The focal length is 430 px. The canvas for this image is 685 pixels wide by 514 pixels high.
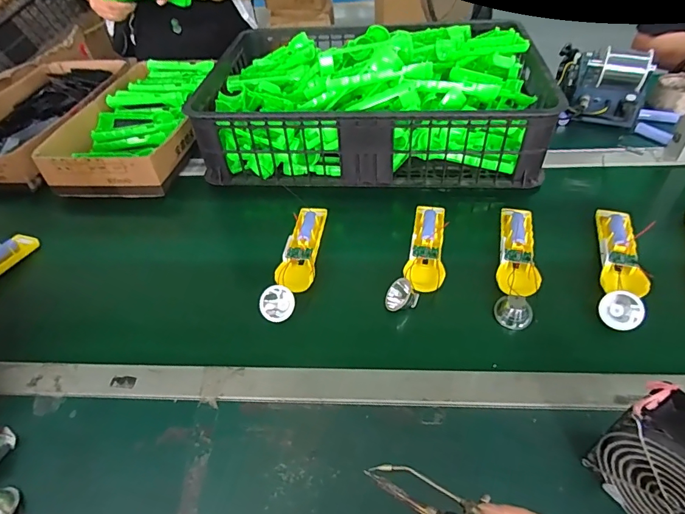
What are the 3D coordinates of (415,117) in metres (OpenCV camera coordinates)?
(0.108, -0.207, 0.640)

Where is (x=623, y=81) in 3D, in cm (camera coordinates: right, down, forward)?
(49.0, -30.6, 75.3)

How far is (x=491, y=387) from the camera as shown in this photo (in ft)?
1.536

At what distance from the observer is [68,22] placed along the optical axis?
1.397 m

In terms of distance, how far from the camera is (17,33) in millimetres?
1282

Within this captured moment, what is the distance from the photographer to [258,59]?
920 mm

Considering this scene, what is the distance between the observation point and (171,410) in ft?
1.534

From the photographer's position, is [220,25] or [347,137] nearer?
[347,137]

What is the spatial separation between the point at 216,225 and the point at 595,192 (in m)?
0.701

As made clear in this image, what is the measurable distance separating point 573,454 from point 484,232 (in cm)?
40.6

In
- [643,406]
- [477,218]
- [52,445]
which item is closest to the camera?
[643,406]

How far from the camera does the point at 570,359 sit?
0.558 metres

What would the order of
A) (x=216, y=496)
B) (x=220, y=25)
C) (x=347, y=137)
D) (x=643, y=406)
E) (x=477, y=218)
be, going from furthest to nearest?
1. (x=220, y=25)
2. (x=477, y=218)
3. (x=347, y=137)
4. (x=216, y=496)
5. (x=643, y=406)

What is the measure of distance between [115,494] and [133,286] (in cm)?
43.0

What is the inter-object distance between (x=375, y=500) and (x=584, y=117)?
0.757m

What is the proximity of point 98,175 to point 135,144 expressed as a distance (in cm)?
9.7

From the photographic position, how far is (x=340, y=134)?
0.670 metres

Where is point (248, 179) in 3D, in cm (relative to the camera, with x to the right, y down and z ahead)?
(-16.4, -13.5, 75.4)

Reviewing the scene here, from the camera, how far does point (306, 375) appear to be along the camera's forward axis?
0.487m

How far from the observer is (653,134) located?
782mm

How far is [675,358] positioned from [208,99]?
2.487 feet

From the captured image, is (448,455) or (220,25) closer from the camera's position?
(448,455)
